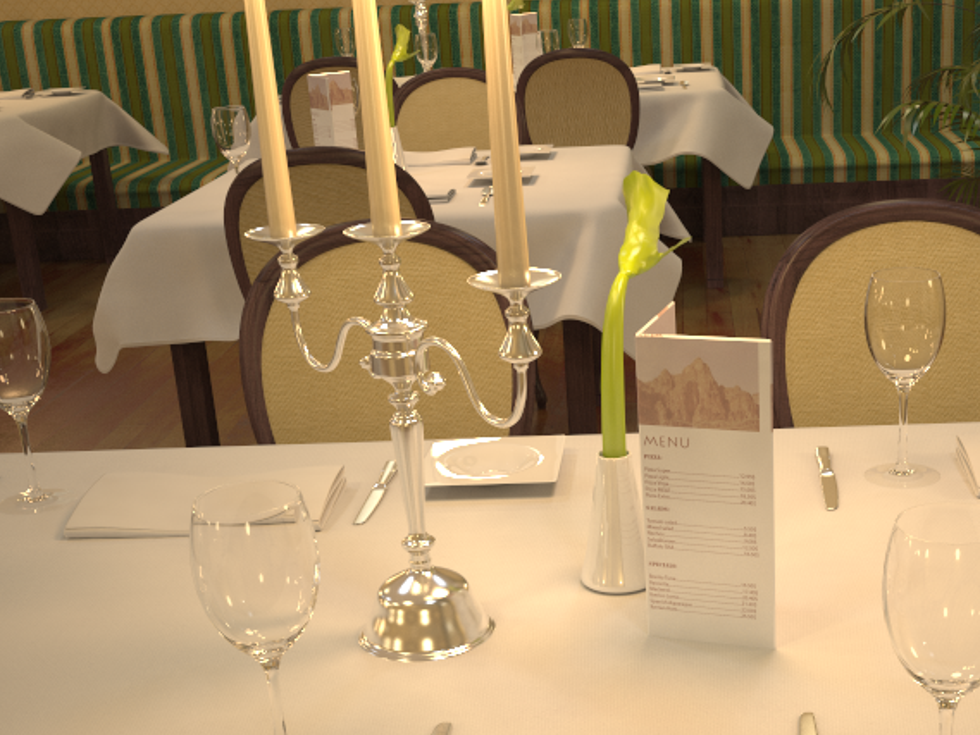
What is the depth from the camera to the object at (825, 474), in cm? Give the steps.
Edges: (822, 445), (833, 510)
Real size across the line of sight ≈ 7.3 cm
Size in the image = √((833 - 822)² + (510 - 445)²) = 66 px
Focal length ≈ 1530 px
Depth = focal length × real size / size in the image = 1530 × 7.3 / 66 = 169.2 cm
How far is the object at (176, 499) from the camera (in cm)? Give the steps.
Edges: (75, 507), (338, 497)
Real size across the line of sight ≈ 28.9 cm
Size in the image = √((338 - 75)² + (507 - 497)²) = 263 px
Depth = focal length × real size / size in the image = 1530 × 28.9 / 263 = 168.1 cm
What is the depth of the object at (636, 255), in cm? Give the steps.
Edges: (642, 172), (612, 593)
Real size across the line of sight ≈ 39.8 cm
Size in the image = √((642 - 612)² + (593 - 172)²) = 422 px
Depth = focal length × real size / size in the image = 1530 × 39.8 / 422 = 144.3 cm
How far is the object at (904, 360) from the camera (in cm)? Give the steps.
Edges: (904, 267), (904, 487)
Real size across the line of sight ≈ 24.0 cm
Size in the image = 487 - 267 = 220 px
Depth = focal length × real size / size in the image = 1530 × 24.0 / 220 = 166.9 cm
